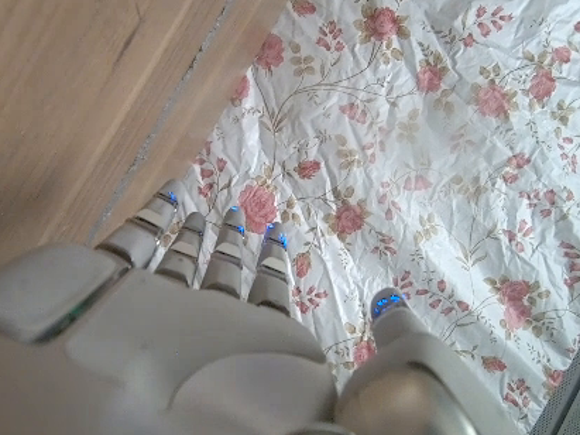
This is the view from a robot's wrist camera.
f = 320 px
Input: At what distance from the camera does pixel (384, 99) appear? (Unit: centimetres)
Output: 59.9cm
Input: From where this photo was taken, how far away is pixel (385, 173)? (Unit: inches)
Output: 23.9in
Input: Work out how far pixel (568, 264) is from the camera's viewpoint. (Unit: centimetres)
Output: 65.9cm
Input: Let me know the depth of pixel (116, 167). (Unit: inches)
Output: 10.2in
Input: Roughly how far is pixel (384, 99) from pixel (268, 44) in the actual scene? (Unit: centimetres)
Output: 23.0cm
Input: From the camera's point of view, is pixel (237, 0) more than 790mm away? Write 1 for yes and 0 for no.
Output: 0
